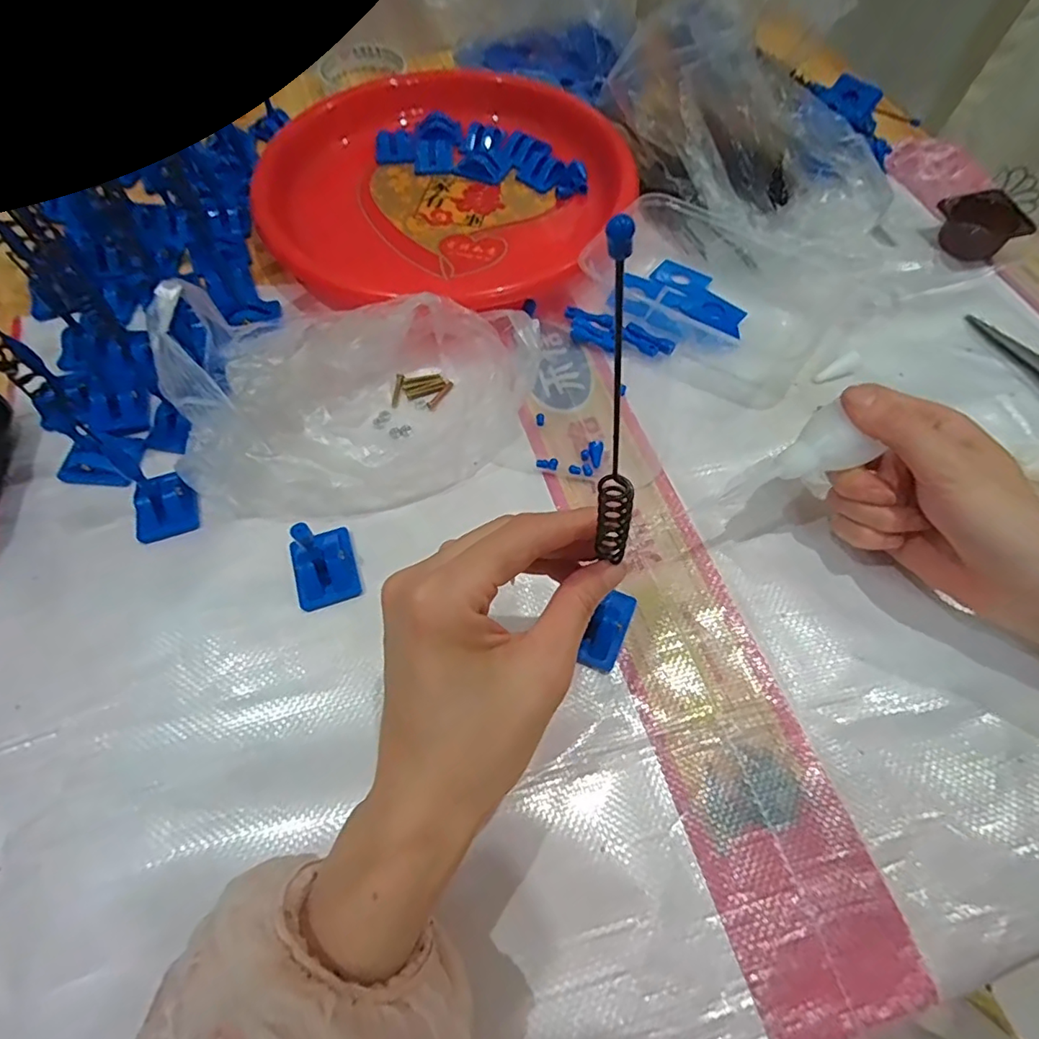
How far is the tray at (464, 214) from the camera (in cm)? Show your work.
Endpoints: (251, 190), (637, 190)
True span ≈ 32.2 cm
Apparent span = 637 - 251 = 386 px
Focal length ≈ 560 px
Depth = focal length × true span / apparent span = 560 × 32.2 / 386 = 46.7 cm
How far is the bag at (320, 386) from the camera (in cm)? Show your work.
Endpoints: (151, 349), (538, 369)
True span ≈ 23.2 cm
Apparent span = √((538 - 151)² + (369 - 349)²) = 388 px
Depth = focal length × true span / apparent span = 560 × 23.2 / 388 = 33.5 cm
